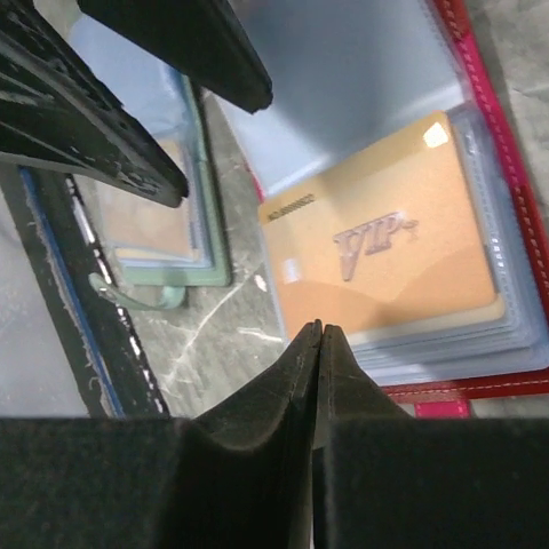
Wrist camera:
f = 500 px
From the fingertips, the distance to the gold card seen at (376, 252) comes to 3 centimetres.
